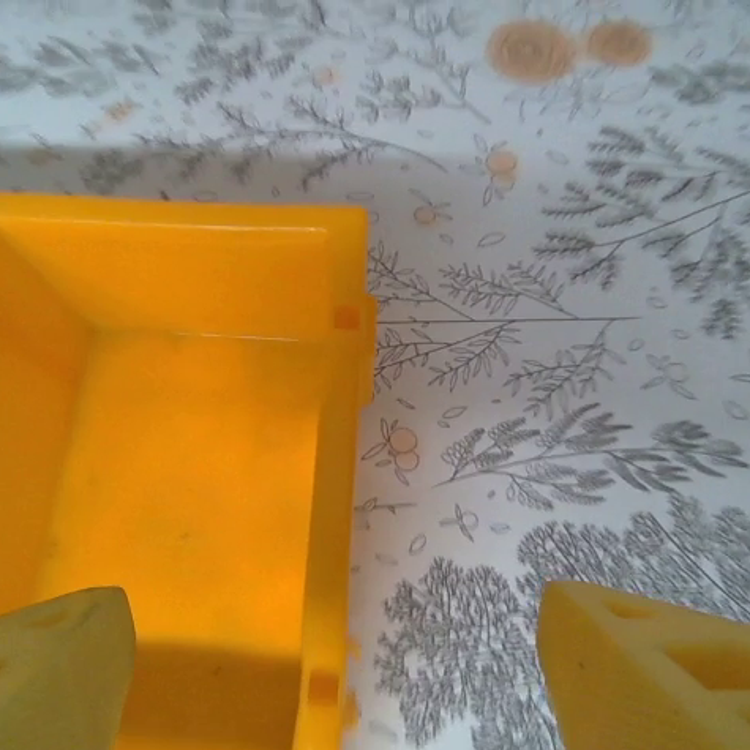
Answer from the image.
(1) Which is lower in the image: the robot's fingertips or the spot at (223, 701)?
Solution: the spot at (223, 701)
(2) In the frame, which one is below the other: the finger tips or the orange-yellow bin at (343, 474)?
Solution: the finger tips
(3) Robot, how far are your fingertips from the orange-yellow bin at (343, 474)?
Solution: 2 inches
